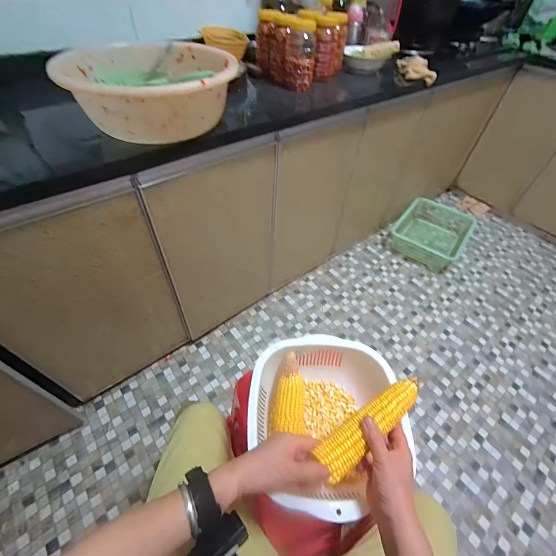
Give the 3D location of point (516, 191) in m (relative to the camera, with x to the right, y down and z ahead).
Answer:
(1.417, -0.516, 1.708)

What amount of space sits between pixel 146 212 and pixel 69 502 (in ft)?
2.817

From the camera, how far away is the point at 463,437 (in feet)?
3.207

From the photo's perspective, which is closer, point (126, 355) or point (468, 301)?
point (126, 355)

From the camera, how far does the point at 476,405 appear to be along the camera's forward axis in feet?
3.439

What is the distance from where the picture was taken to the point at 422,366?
1.146m

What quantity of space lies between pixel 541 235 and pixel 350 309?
128.2 centimetres

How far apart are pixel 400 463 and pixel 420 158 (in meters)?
1.933

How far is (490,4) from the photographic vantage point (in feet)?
3.859

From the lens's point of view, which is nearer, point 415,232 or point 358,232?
point 358,232

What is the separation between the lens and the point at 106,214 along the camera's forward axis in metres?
0.628

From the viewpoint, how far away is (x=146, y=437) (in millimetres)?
946

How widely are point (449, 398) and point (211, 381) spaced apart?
34.73 inches

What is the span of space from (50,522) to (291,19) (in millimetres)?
1525

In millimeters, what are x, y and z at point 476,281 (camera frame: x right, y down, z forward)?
(989, 19, 1431)

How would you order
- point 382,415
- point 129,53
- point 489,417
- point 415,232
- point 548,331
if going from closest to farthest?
1. point 382,415
2. point 129,53
3. point 489,417
4. point 548,331
5. point 415,232

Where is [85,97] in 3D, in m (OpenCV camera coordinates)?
(-0.344, -0.322, 0.514)

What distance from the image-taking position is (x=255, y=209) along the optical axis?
903mm

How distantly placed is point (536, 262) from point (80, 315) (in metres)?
2.118

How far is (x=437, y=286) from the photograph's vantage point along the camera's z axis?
1.408 m

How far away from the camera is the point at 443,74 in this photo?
1462 millimetres

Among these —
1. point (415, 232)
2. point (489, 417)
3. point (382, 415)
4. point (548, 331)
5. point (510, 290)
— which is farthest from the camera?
point (415, 232)

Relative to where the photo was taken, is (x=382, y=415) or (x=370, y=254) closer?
(x=382, y=415)
